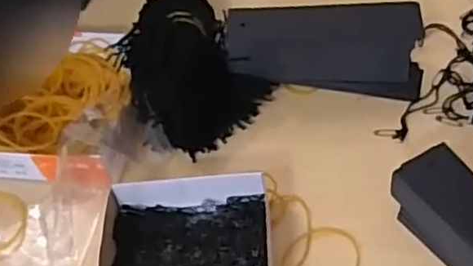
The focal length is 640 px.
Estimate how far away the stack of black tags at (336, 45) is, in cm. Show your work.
Opposite edges: (224, 36), (423, 36)
Actual size ≈ 13.7 cm
Apparent size = 423 - 224 = 199 px
Distance = focal length · actual size / apparent size = 640 · 13.7 / 199 = 44.1 cm
